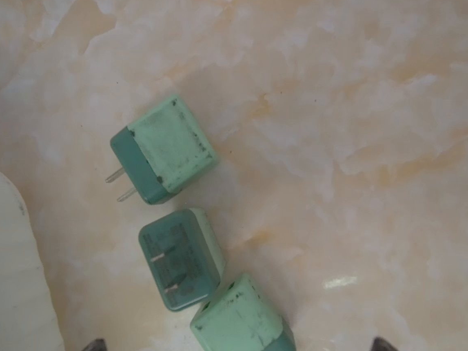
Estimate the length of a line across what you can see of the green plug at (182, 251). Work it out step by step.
Physical size ≈ 4.2 cm
Edge pixels: (167, 215), (202, 300)
Size in the image = √((202 - 167)² + (300 - 215)²) = 92 px
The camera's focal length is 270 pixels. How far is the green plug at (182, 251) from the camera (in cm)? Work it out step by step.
Distance from the camera = focal length · physical size / size in the image = 270 · 4.2 / 92 = 12.3 cm
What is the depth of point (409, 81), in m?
0.16
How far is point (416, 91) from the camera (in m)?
0.16
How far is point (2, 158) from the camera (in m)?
0.18
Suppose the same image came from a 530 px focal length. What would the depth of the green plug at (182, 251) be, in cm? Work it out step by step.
Distance from the camera = focal length · physical size / size in the image = 530 · 4.2 / 92 = 24.2 cm
